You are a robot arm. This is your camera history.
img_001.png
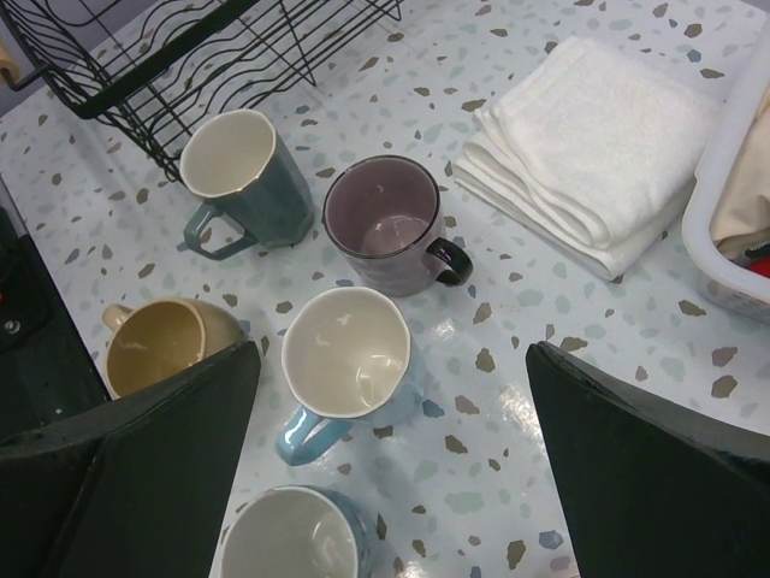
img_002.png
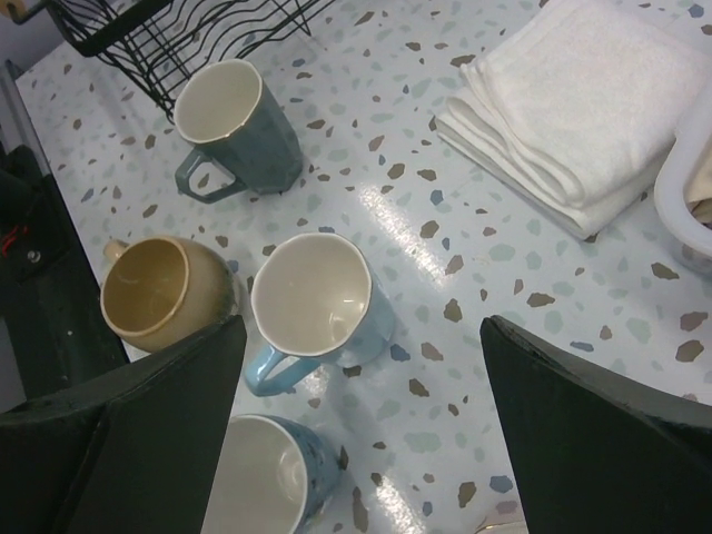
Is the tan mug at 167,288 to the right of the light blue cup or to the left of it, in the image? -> left
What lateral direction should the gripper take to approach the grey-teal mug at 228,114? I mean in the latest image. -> left
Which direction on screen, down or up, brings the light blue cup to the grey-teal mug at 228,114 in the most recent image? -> up
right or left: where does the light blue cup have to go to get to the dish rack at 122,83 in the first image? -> left
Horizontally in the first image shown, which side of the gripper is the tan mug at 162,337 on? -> left
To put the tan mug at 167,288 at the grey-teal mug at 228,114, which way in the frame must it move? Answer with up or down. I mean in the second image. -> up
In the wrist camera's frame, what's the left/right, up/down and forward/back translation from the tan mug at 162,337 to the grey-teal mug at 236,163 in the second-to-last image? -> right 5.6 cm, up 14.6 cm and forward 1.6 cm
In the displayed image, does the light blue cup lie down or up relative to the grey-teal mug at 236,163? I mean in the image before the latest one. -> down
